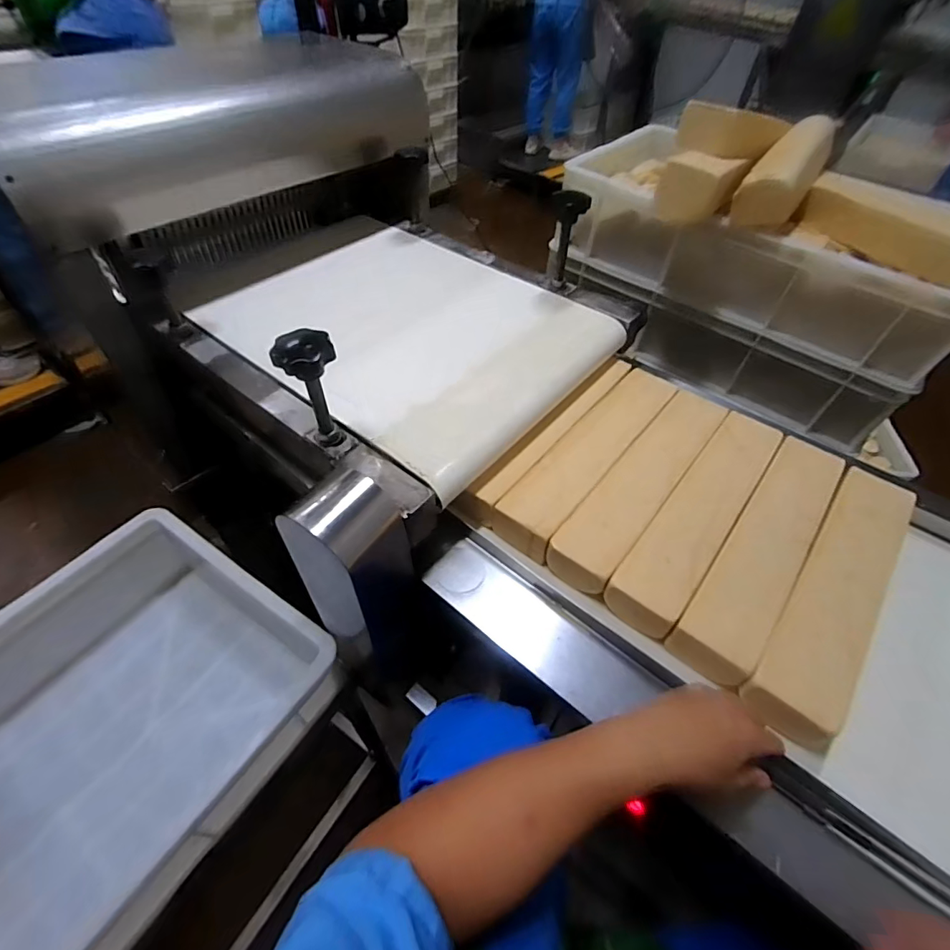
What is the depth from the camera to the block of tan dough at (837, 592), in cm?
53.8
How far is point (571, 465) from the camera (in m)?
0.636
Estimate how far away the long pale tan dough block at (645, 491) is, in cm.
63.5
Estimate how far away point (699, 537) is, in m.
0.576
